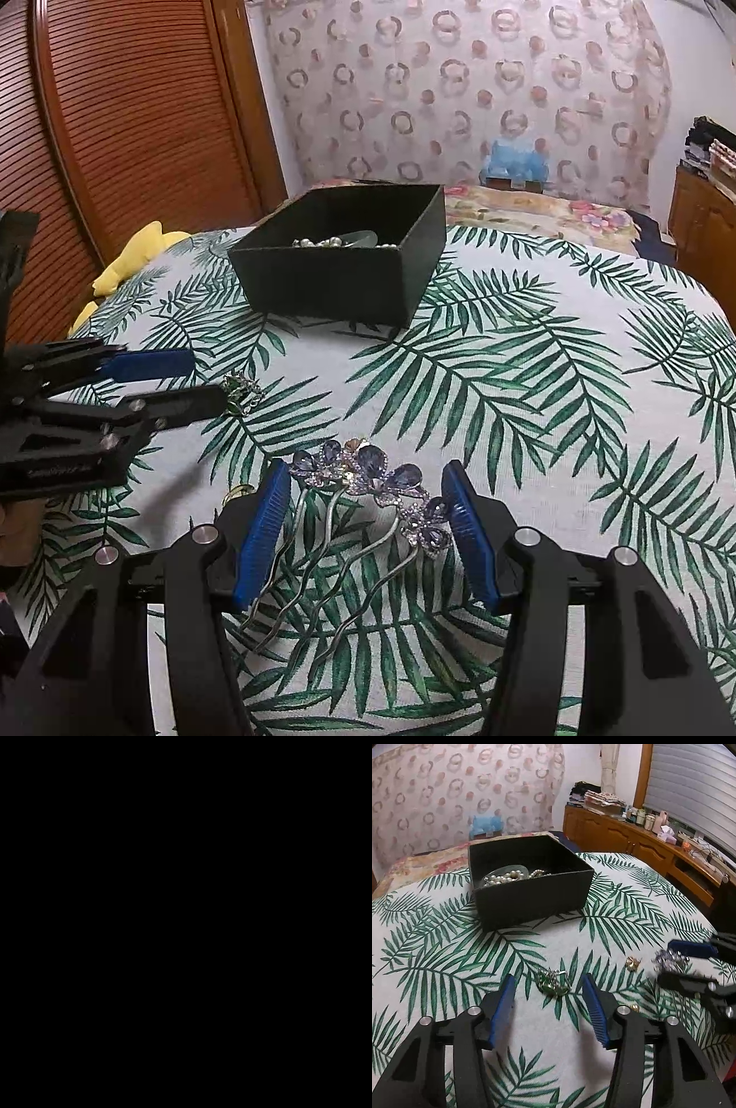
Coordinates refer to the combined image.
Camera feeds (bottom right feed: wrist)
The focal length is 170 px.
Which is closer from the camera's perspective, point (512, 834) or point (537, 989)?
point (537, 989)

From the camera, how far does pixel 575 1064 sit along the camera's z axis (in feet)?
0.319

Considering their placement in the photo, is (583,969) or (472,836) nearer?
(583,969)

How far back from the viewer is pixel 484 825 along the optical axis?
60.88 inches

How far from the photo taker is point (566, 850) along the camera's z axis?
21.7cm

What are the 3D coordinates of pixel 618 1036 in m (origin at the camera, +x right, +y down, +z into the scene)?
(0.029, 0.047, 0.060)

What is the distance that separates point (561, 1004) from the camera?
13.2 cm

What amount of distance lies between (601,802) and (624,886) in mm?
1572

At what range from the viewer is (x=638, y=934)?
0.654 ft

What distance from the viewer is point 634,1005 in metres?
0.135

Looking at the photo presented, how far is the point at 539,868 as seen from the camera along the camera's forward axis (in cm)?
27.6

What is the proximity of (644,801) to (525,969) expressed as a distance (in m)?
2.090

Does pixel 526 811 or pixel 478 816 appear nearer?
pixel 478 816

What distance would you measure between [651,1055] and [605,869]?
0.310m

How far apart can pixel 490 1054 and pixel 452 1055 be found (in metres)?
0.033

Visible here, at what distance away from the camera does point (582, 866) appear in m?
0.196

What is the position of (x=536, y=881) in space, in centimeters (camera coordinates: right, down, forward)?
(-1.6, -4.1, 15.6)
